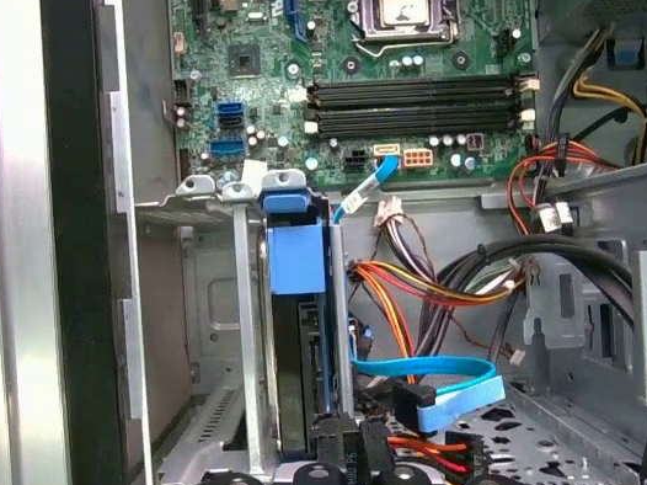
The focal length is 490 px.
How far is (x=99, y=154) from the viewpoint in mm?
175

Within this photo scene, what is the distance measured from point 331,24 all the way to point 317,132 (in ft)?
0.27

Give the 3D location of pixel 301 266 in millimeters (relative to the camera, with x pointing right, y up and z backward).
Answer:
(-9, -10, -194)

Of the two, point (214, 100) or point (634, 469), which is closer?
point (634, 469)

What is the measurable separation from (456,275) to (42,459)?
326 mm

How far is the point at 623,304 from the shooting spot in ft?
0.75

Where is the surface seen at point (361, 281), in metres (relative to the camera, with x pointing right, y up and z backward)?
(0.025, -0.026, -0.327)

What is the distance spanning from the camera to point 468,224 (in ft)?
1.15

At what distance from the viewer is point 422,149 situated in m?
0.33

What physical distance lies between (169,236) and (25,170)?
133mm

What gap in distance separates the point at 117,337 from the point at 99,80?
0.311 ft

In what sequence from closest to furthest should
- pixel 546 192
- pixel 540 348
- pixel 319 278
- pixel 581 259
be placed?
pixel 319 278
pixel 581 259
pixel 546 192
pixel 540 348

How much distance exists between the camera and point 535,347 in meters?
0.35

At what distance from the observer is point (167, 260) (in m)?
0.31

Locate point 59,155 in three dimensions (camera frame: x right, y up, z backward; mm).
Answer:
(-96, 31, -175)

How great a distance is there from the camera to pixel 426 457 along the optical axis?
0.564ft

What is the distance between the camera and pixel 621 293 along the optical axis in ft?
0.76

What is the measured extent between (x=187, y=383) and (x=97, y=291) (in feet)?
0.53

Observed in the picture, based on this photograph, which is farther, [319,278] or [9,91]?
[9,91]

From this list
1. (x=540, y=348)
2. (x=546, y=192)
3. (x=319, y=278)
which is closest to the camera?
(x=319, y=278)

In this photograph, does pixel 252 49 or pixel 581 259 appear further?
pixel 252 49

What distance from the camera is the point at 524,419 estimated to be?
0.29 metres

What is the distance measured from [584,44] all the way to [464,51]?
0.294 feet
